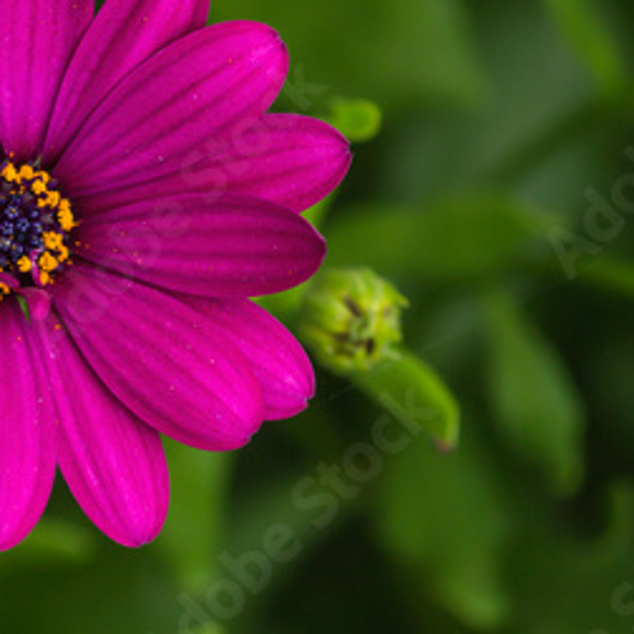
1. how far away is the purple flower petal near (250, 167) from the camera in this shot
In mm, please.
191
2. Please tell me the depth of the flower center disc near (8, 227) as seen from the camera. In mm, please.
203
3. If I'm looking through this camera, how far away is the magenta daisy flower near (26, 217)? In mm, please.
204
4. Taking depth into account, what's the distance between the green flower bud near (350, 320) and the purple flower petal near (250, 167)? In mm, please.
27
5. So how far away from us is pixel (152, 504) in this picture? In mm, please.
189
